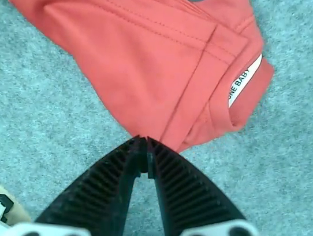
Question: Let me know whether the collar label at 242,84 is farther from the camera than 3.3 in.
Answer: Yes.

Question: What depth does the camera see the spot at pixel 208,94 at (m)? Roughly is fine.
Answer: The depth is 0.19 m.

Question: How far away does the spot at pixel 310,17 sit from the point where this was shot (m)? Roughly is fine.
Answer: The spot at pixel 310,17 sits about 0.17 m away.

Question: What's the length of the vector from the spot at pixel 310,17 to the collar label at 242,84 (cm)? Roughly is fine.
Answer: They're about 6 cm apart.

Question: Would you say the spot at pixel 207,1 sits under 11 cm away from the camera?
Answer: No.

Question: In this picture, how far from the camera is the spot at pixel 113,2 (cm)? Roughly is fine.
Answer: Around 17 cm.

